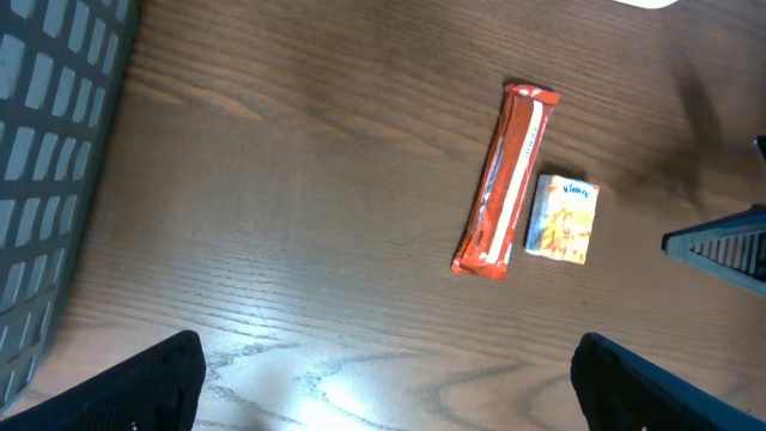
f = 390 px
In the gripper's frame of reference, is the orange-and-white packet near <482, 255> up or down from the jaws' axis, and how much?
Move the gripper 4.4 in down.

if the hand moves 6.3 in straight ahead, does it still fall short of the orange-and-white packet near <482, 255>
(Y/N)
Y.

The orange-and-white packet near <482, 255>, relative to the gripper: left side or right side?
Right, as far as I can tell.

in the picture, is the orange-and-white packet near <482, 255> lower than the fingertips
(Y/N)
N.

